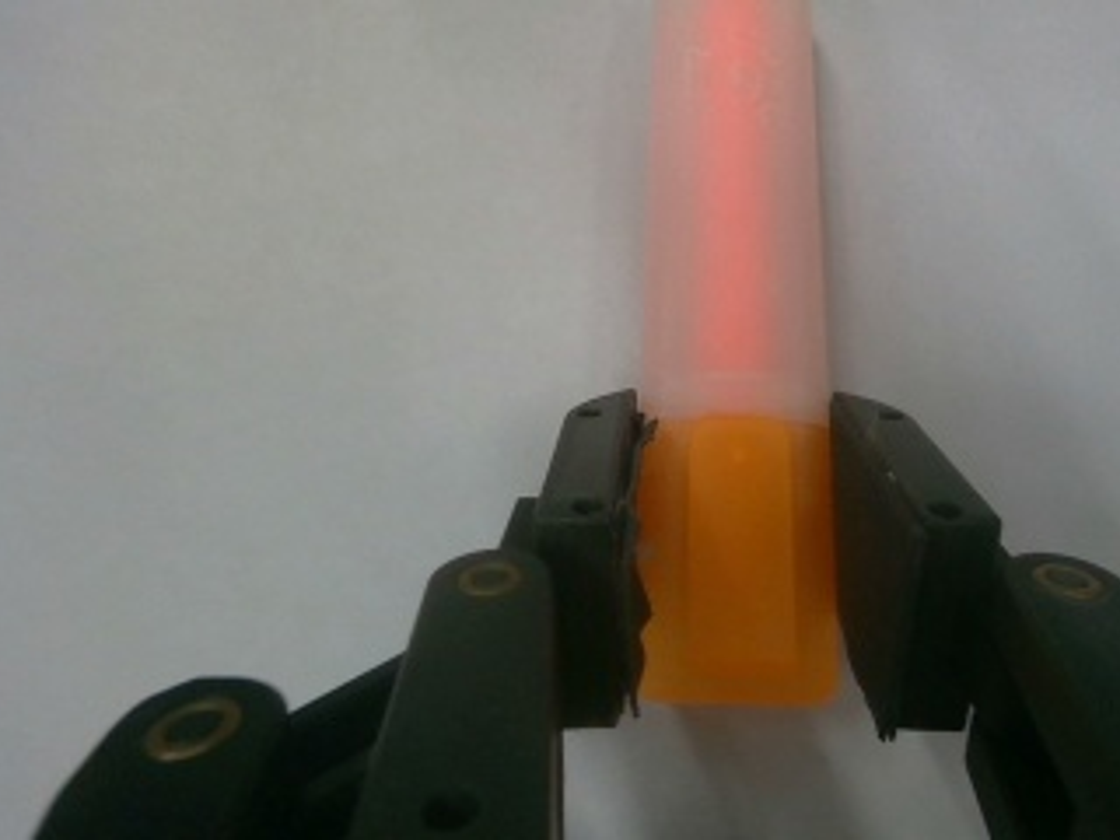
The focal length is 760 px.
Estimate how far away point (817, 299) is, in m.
0.092
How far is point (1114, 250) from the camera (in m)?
0.125
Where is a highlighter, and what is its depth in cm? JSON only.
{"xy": [733, 491], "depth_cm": 8.0}
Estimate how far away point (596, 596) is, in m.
0.072
